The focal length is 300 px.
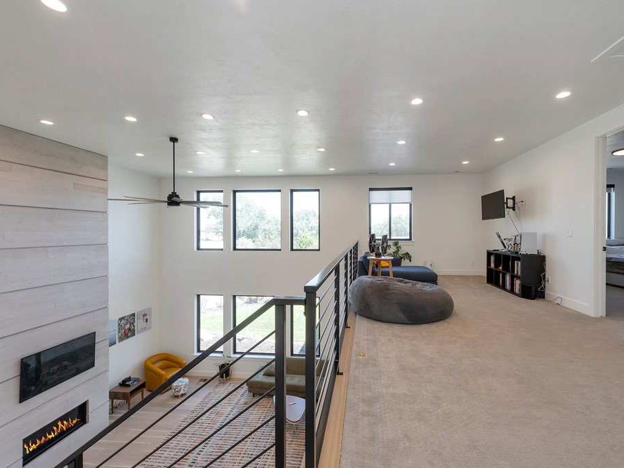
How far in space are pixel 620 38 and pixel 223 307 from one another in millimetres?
8057

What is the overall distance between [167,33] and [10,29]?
1.04m

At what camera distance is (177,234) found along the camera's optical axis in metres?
7.97

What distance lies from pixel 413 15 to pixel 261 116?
209 cm

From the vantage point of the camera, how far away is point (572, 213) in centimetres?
416

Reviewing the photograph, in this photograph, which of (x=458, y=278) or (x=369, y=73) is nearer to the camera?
(x=369, y=73)

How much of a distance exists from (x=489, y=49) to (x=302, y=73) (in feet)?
4.80

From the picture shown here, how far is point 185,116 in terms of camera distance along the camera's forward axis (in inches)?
140

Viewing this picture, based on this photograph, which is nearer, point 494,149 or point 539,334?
point 539,334

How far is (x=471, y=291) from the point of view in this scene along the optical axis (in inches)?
206

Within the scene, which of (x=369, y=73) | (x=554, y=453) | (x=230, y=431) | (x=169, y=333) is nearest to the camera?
(x=554, y=453)

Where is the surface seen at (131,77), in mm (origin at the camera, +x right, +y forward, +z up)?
(-1616, 2647, 1398)

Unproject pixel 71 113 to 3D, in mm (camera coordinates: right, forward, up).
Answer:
(-2838, 3481, 1419)

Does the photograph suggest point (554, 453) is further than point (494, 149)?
No

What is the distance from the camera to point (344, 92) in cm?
293

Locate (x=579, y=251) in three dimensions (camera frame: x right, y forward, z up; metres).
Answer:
(3.62, 4.03, -0.24)

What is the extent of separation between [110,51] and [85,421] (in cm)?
563

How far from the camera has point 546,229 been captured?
186 inches

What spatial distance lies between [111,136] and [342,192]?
494 cm

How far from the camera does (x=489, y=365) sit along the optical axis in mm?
2403

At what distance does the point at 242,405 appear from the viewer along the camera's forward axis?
5.82 m

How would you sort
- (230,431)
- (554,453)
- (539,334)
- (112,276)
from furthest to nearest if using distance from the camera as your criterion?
(112,276) > (230,431) > (539,334) > (554,453)

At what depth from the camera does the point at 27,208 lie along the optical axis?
4.17 m
